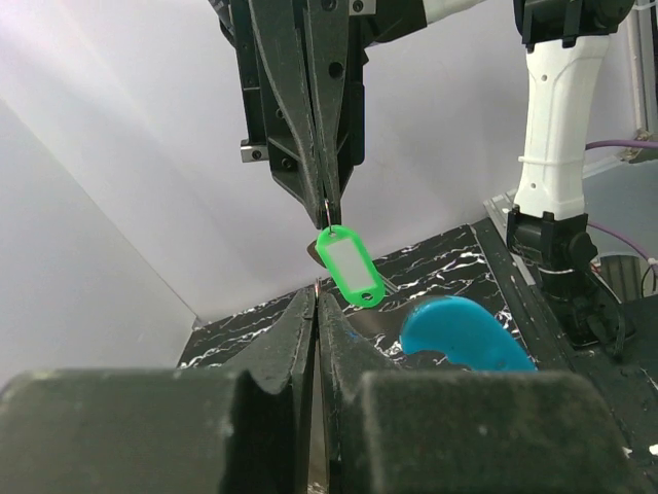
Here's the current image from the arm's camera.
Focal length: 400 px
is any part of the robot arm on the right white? Yes, the arm on the right has a white section.
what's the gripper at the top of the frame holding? A green tag with a pale label
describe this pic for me Two black robot grippers face each other above a dark marble-patterned surface, with a small item hanging from the upper one and a blue object further back.
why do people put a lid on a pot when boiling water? A lid traps heat, so the water boils faster.
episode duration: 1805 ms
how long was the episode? The episode lasted 1805 ms.
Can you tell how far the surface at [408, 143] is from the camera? 750 millimetres
